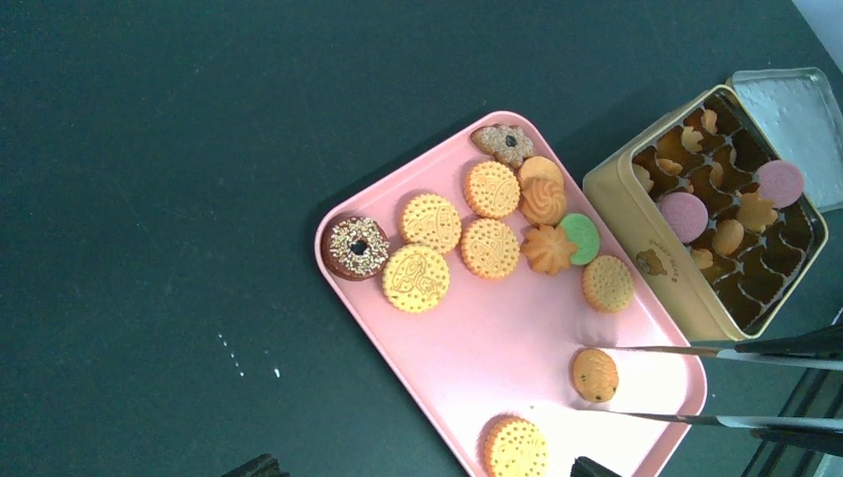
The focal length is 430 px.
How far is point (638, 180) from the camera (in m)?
0.37
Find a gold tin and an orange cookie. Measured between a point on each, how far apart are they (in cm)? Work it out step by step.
Gold tin: at (721, 300), depth ≈ 36.8 cm
Orange cookie: at (493, 191), depth ≈ 34.0 cm
Offset in the image plane ≈ 21.9 cm
Depth offset = 36.8 − 34.0 = 2.8 cm
Total distance = √(offset in the image plane² + depth offset²) = √(21.9² + 2.8²) = 22.1 cm
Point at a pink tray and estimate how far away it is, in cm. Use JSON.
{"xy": [478, 353], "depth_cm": 31.5}
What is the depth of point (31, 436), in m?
0.22
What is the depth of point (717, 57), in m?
0.52
